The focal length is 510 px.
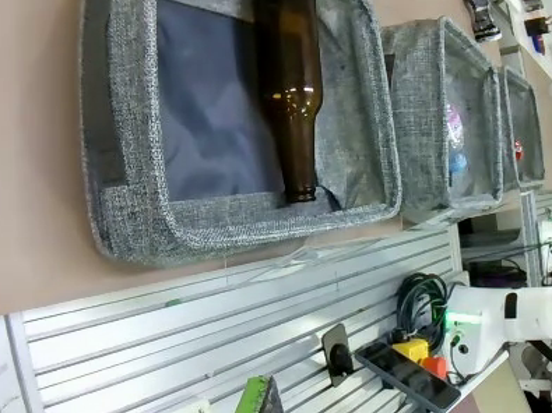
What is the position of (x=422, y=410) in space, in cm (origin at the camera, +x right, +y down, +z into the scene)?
(27.7, 39.1, 88.5)

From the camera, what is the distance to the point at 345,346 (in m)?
0.73

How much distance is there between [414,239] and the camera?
956 mm

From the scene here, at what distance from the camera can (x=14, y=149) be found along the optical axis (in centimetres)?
27.6

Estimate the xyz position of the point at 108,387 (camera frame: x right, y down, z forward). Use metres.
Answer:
(-0.164, 0.169, 0.445)

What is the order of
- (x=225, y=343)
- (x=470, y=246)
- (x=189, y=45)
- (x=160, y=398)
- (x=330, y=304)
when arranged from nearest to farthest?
1. (x=189, y=45)
2. (x=160, y=398)
3. (x=225, y=343)
4. (x=330, y=304)
5. (x=470, y=246)

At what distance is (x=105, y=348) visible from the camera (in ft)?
1.48

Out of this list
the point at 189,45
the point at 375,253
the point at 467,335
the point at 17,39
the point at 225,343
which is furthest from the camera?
the point at 467,335

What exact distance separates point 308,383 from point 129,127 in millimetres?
497

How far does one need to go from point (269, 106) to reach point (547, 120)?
6.144 feet

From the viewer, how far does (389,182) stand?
0.47m

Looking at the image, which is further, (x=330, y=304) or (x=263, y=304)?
(x=330, y=304)

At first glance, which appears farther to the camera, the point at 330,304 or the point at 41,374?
the point at 330,304

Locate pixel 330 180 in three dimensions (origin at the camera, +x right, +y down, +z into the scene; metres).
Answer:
(0.052, -0.025, 0.486)

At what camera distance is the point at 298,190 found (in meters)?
0.41

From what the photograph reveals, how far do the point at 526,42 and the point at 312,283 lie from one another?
1.60 m

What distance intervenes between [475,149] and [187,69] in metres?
0.53

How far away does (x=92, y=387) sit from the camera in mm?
433

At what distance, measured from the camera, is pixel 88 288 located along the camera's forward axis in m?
0.30

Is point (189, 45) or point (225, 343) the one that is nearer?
point (189, 45)

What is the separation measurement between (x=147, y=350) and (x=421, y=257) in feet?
2.09

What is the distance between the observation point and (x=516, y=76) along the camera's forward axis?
2.919ft

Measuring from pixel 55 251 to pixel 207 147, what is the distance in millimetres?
145
